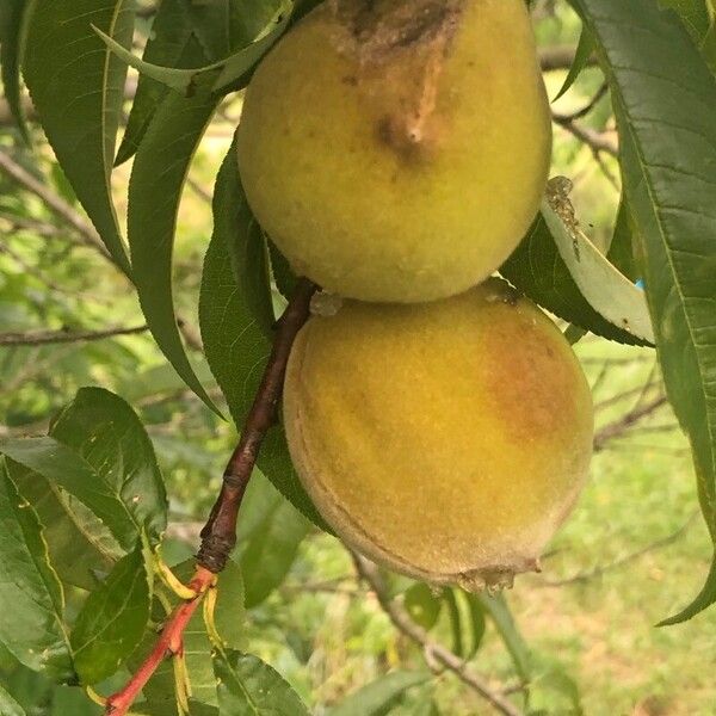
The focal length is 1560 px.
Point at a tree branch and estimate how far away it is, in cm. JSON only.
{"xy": [227, 498], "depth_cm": 29.8}
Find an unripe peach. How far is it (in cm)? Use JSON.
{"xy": [442, 432], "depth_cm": 27.8}
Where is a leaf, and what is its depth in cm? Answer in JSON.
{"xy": [242, 323], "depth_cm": 34.0}
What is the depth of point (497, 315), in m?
0.290
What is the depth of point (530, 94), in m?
0.266
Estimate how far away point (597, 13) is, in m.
0.258
